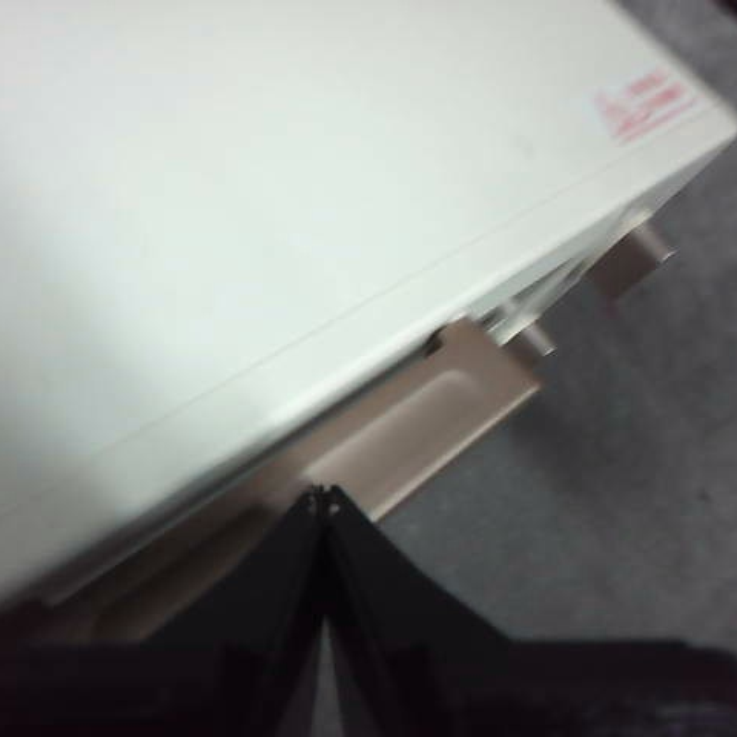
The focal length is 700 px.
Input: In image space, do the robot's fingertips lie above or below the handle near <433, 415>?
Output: Below
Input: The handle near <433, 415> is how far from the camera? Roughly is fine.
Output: 161mm
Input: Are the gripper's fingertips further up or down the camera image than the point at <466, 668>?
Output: Up
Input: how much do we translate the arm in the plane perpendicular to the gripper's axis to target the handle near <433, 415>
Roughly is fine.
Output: Right 25mm; up 4mm
